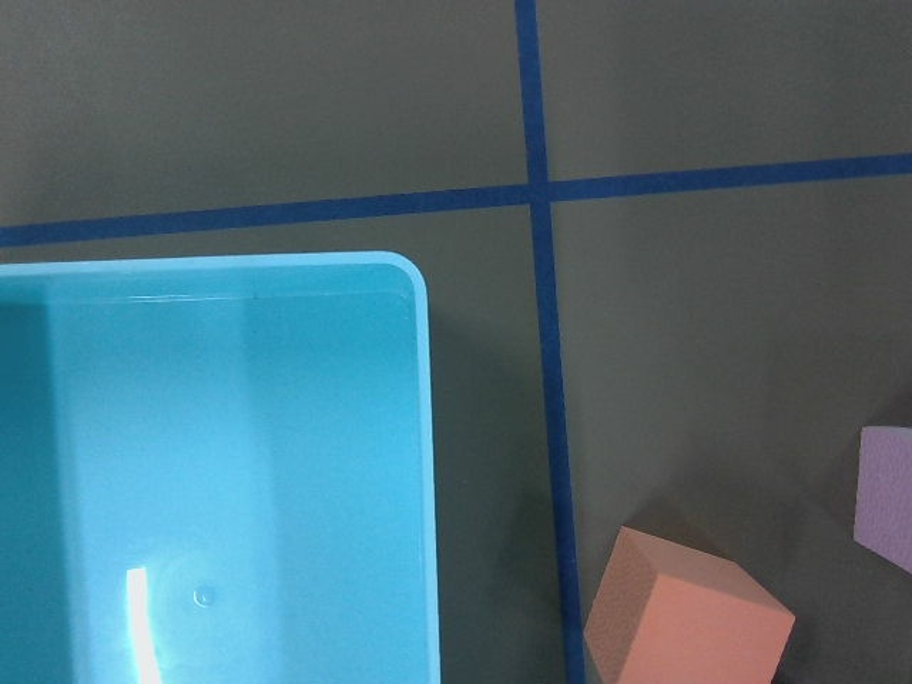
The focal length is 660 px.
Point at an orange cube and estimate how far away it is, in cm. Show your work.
Pixel: (684, 617)
Edges: (596, 599), (780, 659)
Size in the image = √((780 - 596)² + (659 - 599)²) = 194 px
True size ≈ 8.6 cm
Depth = focal length × true size / size in the image = 660 × 8.6 / 194 = 29.3 cm
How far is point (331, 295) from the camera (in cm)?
32.6
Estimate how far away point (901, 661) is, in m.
0.344
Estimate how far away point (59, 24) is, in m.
0.322
